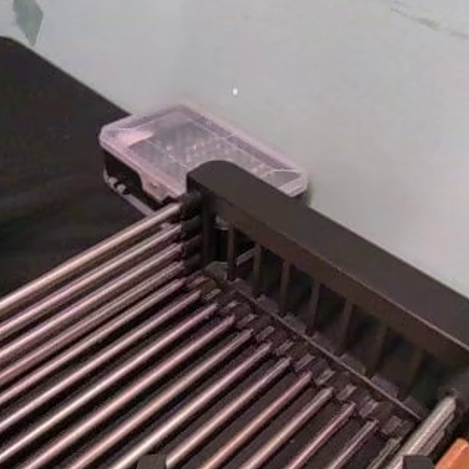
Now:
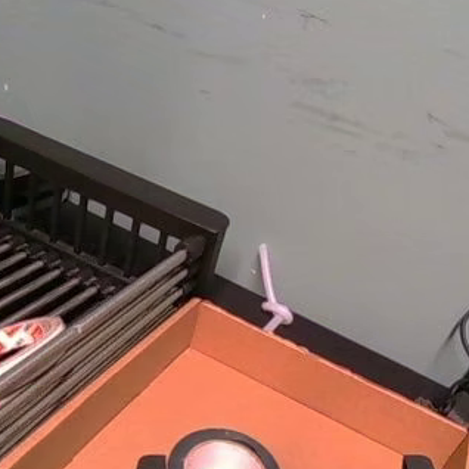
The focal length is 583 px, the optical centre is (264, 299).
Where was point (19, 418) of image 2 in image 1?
out of view
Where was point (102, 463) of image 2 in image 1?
out of view
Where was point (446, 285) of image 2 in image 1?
out of view
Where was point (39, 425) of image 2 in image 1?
out of view
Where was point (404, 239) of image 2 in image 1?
out of view
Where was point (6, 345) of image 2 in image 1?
out of view
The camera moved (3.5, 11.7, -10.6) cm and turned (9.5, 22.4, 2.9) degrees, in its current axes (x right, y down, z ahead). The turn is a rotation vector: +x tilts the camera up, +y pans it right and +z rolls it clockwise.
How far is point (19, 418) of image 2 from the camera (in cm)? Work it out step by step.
Same point in image 1: out of view, so can't triangulate
Depth by eye ≈ 26.1 cm
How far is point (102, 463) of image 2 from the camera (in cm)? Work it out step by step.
Same point in image 1: out of view, so can't triangulate
Depth by eye ≈ 30.8 cm
